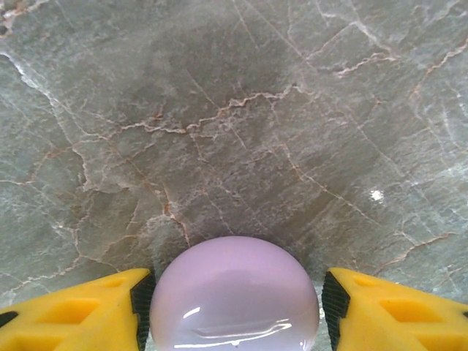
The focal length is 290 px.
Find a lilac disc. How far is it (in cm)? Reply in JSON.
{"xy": [234, 292], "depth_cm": 7.5}
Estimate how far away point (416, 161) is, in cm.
8.3
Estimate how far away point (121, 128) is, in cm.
7.7
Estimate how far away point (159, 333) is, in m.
0.079
